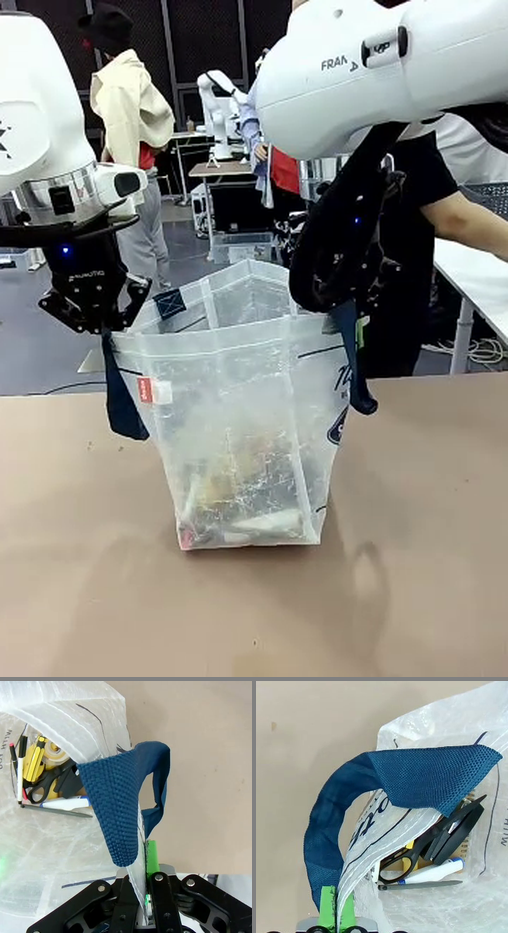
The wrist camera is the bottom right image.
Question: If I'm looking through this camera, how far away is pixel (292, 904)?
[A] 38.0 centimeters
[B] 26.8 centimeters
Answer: [A] 38.0 centimeters

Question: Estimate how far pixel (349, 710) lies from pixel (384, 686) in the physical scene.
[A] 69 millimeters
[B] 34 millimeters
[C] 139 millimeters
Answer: [A] 69 millimeters

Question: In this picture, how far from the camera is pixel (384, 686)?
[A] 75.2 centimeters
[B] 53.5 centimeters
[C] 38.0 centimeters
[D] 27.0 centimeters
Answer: [C] 38.0 centimeters

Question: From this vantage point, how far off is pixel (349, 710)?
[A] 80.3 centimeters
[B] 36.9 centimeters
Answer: [B] 36.9 centimeters

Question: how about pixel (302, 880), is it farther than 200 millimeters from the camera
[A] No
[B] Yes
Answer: [B] Yes

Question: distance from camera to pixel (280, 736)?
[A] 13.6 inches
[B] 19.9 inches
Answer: [A] 13.6 inches

